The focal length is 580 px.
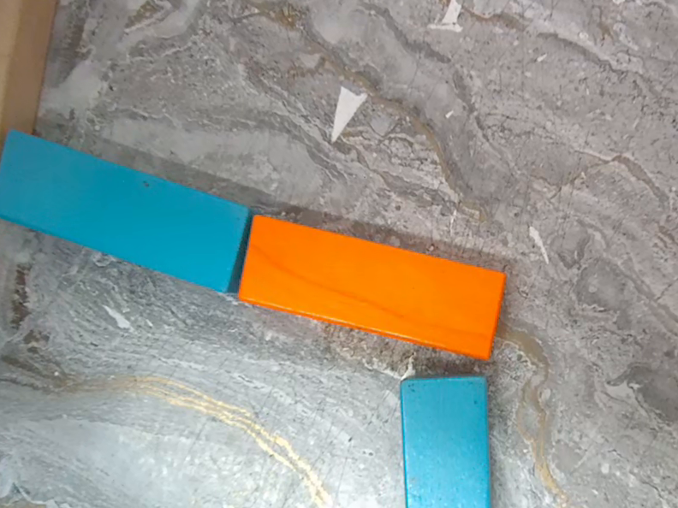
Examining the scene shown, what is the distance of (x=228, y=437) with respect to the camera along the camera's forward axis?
0.746ft

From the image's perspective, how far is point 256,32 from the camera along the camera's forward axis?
24.2 centimetres

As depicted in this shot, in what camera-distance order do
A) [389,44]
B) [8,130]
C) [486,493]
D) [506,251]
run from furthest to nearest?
[8,130] → [389,44] → [506,251] → [486,493]

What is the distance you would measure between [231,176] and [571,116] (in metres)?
0.13

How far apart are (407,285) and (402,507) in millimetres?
77

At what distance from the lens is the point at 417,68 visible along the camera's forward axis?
0.22 meters

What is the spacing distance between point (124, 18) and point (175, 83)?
0.03 m

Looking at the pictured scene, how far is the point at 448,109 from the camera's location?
8.54 inches

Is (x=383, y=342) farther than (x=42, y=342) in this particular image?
No

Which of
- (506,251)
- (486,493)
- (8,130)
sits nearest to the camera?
(486,493)

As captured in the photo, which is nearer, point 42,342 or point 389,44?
point 389,44

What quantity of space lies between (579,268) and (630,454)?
66 millimetres

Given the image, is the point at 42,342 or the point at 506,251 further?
the point at 42,342

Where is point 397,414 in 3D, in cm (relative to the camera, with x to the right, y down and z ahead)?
(2.2, 5.6, 21.0)

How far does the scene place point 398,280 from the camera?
0.20 m

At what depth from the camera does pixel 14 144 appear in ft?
0.81

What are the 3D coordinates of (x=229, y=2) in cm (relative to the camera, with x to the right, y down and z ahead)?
(-3.6, -8.6, 24.6)

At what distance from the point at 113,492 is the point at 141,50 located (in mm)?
157

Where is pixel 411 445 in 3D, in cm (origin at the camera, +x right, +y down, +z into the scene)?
(2.5, 6.2, 19.5)

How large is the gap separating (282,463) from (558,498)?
0.10 meters

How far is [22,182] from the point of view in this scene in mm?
244

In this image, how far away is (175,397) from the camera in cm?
23.5

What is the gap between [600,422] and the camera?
0.19 meters
